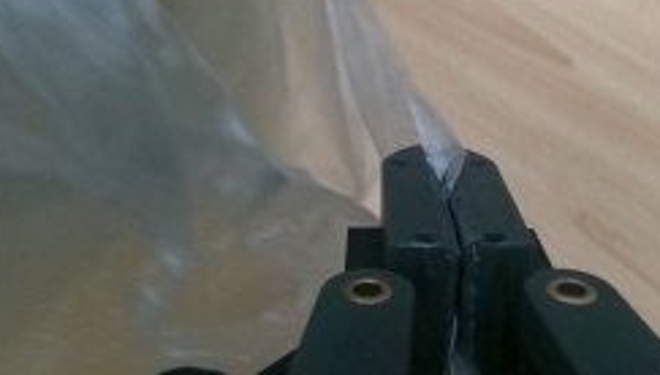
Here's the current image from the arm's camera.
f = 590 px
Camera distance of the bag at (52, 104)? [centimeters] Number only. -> 21.4
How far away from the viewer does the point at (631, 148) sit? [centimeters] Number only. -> 19.7
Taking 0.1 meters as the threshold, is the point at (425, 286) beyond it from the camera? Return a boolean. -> false
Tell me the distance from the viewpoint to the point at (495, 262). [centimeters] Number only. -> 7.9
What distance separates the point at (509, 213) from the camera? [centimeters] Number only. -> 8.6
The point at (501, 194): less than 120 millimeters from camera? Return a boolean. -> true
